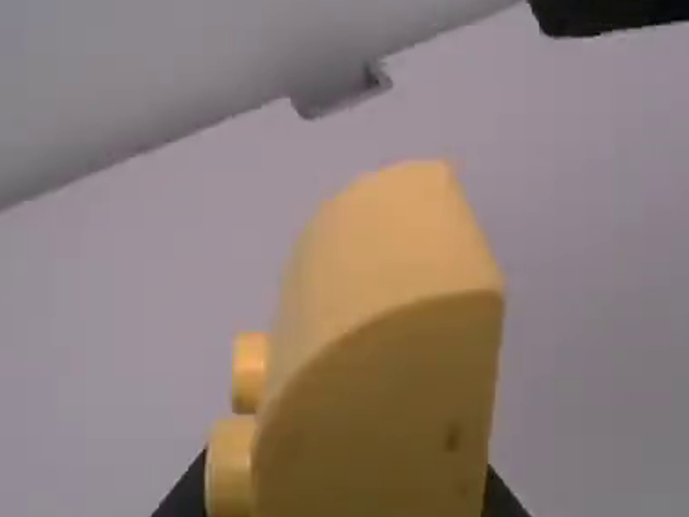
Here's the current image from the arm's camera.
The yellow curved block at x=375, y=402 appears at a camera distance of 57 mm.
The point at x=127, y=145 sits 481 mm from the camera.
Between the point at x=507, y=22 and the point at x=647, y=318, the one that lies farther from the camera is the point at x=507, y=22.
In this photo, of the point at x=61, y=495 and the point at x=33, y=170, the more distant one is the point at x=33, y=170.
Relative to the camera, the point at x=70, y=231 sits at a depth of 433 mm.
